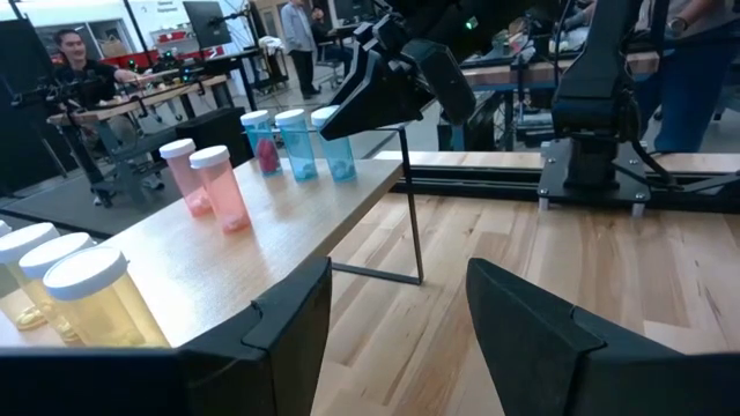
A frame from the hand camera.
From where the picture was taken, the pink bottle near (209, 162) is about 25.9 cm away.
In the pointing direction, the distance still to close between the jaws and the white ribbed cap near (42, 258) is 4.3 cm.
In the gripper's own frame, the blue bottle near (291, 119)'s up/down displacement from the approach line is 1.9 cm up.
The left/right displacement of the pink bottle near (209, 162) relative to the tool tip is 12.3 cm to the left.
